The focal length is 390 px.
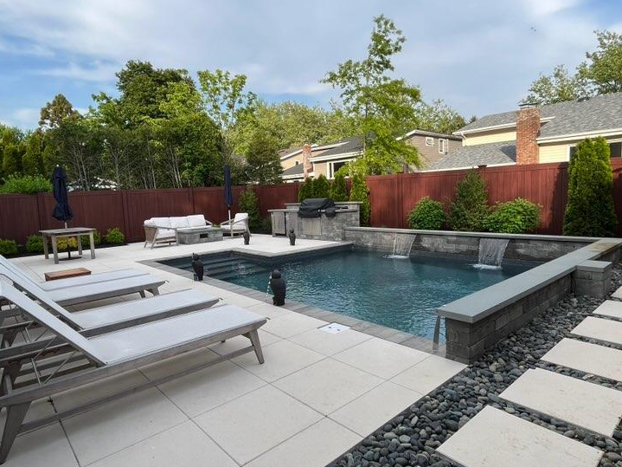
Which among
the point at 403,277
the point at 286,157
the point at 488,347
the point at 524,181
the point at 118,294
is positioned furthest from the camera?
the point at 286,157

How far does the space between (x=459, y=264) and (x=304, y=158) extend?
20110 millimetres

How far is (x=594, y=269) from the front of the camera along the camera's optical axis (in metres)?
4.68

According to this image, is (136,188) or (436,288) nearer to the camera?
(436,288)

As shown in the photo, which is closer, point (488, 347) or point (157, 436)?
point (157, 436)

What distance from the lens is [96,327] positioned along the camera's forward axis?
3086 mm

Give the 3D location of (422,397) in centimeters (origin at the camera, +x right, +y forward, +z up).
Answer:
(77, 265, -112)

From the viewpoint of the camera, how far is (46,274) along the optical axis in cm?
608

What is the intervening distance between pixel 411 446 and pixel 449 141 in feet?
86.7

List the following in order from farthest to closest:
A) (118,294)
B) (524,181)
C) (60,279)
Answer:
(524,181)
(60,279)
(118,294)

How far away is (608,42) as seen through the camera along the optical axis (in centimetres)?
2653

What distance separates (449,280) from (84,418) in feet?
19.5

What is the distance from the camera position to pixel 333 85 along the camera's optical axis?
16.9 meters

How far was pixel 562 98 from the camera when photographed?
2839cm

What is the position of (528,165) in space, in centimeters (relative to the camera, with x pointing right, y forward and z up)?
(508, 896, 158)

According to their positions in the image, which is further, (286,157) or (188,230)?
(286,157)

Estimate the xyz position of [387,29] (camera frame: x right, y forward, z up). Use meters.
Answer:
(3.13, 15.81, 8.39)

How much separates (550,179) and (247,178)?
1445 cm

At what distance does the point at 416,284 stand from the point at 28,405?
5.68m

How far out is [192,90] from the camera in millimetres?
21515

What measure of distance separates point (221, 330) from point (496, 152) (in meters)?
18.8

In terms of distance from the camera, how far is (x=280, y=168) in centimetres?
2127

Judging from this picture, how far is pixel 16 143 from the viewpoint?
2593 cm
